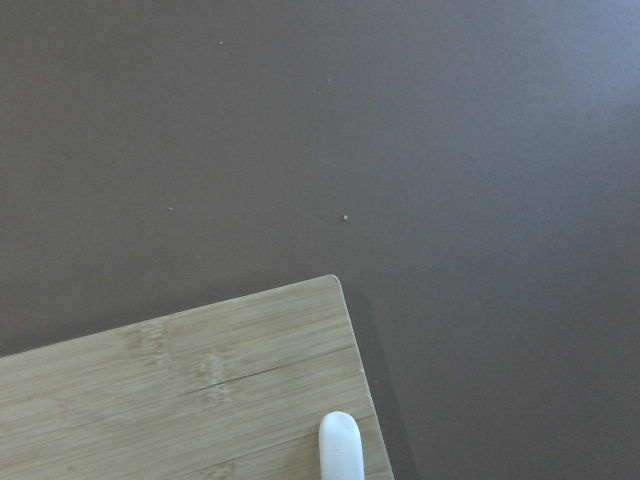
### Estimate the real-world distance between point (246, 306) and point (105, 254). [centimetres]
Close to 7.1 centimetres.

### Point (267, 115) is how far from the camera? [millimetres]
About 239 millimetres from the camera.

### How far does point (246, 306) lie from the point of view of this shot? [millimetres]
I'd estimate 203 millimetres.

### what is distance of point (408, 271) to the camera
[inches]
Point (408, 271) sits about 9.2 inches away.

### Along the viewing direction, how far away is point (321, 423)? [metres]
I'd estimate 0.193 metres.

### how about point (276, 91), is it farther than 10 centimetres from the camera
yep

